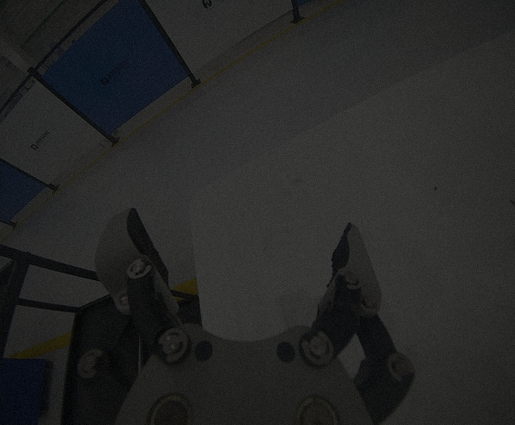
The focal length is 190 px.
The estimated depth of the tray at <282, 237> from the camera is 0.29 m.
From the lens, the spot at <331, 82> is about 1.41 m away.
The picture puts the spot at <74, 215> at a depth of 2.20 m.
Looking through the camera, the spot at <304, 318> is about 0.22 m away.
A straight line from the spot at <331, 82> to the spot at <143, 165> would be 1.89 m long.
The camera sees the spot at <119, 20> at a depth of 1.74 m.
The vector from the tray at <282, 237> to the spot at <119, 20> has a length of 2.80 m.
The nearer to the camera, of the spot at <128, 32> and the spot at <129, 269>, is the spot at <129, 269>.
